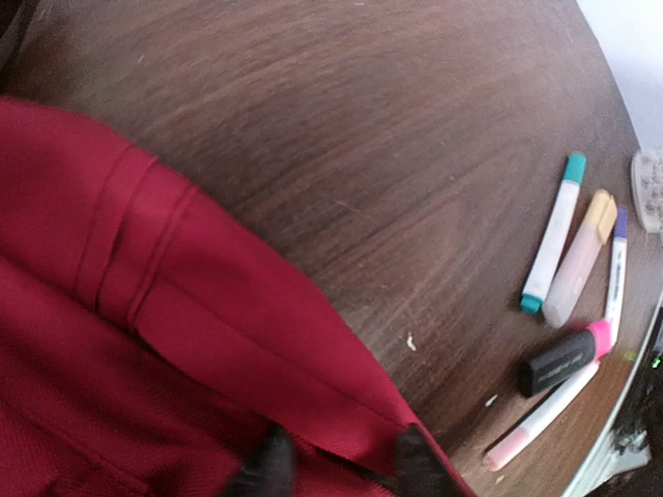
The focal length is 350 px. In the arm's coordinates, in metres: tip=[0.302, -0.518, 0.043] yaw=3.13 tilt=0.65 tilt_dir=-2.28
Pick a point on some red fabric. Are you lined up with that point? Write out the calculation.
Red fabric: at (160, 335)
Going straight down, the gripper lands at: (343, 438)
Offset right in the picture ≈ -0.050 m
Offset up in the picture ≈ 0.031 m
Picture right, in the arm's axes = (cos(yaw), sin(yaw)) = (cos(3.13), sin(3.13)) = (-1.000, 0.012)
Picture up, in the arm's axes = (-sin(yaw), cos(yaw)) = (-0.012, -1.000)
Move = offset right · picture right + offset up · picture up = -0.050 · (-1.000, 0.012) + 0.031 · (-0.012, -1.000) = (0.050, -0.032) m
Goal = tip + move = (0.302, -0.518) + (0.050, -0.032) = (0.352, -0.550) m
Distance to move = √(0.050² + (-0.032)²) = 0.059 m
Lined up (within 0.02 m)? 0.059 ≥ 0.02, so no
